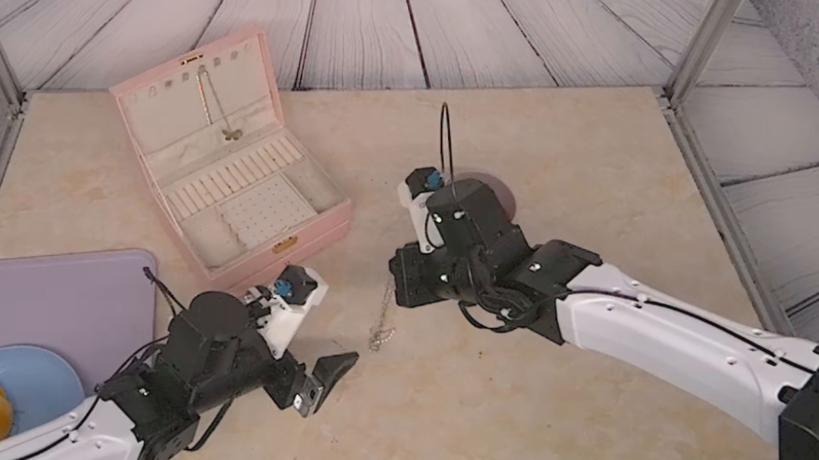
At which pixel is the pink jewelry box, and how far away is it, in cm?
(234, 190), 101.8 cm
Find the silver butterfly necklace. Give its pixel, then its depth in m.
(203, 74), 0.978 m
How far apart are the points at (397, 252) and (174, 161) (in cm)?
39.6
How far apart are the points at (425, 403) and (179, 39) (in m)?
0.69
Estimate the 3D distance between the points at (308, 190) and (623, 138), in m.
0.55
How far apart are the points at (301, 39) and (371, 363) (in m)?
0.54
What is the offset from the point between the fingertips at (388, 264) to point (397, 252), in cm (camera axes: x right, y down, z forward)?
-0.2, -3.1, -10.3
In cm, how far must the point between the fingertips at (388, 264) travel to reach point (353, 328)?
13.8
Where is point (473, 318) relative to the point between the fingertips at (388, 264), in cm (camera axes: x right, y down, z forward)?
7.7, 3.6, -12.0
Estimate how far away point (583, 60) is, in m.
1.23
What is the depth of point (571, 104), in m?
1.23
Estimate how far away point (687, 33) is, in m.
1.18
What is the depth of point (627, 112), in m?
1.22
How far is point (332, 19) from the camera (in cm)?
115.5
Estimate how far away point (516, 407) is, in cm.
88.1
